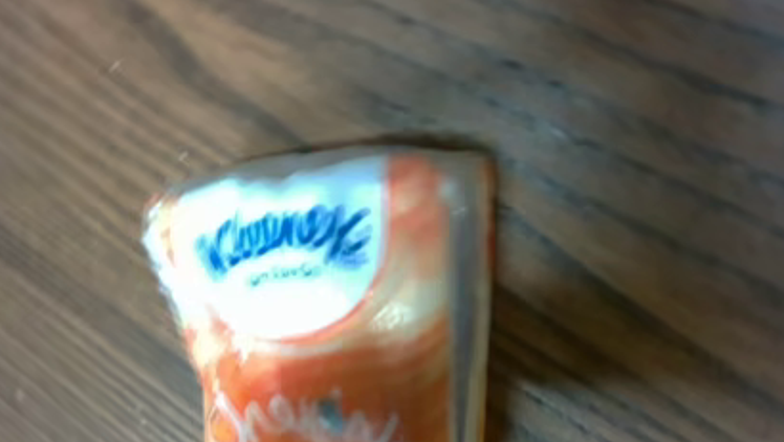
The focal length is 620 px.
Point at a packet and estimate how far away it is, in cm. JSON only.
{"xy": [318, 249], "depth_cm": 8.9}
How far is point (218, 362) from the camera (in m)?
0.103
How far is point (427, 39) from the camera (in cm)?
10.3
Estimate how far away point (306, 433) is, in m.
0.100
